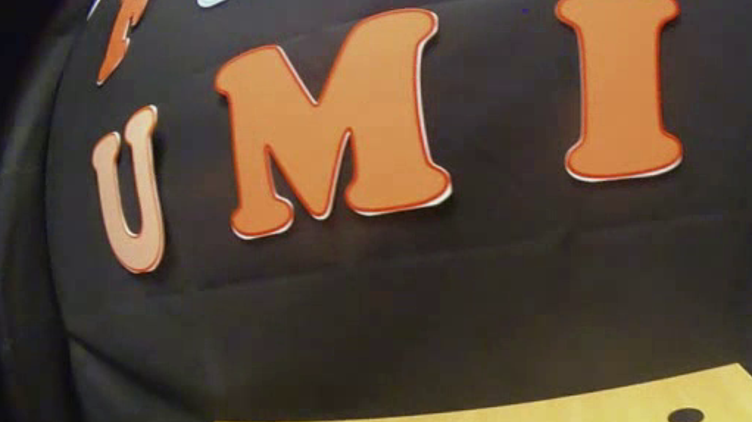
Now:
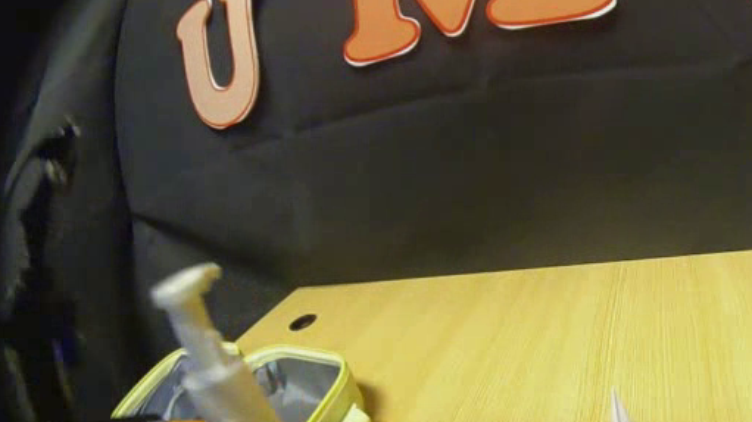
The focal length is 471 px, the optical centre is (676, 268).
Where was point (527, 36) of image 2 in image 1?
[381, 221]
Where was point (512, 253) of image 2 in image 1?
[394, 405]
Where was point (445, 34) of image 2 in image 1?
[313, 216]
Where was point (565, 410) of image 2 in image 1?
out of view
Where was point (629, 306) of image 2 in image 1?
out of view
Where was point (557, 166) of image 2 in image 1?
[419, 332]
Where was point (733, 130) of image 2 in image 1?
[564, 291]
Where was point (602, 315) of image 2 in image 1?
out of view
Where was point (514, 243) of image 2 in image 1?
[393, 396]
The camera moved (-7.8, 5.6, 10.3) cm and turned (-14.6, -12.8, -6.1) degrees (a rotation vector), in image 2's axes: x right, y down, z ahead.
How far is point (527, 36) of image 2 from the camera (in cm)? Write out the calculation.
In image 1: (381, 221)
Lens distortion: too large to triangulate
Estimated depth ≈ 48.1 cm
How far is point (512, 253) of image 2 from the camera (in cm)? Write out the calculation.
In image 1: (394, 405)
Lens distortion: too large to triangulate
Estimated depth ≈ 67.3 cm
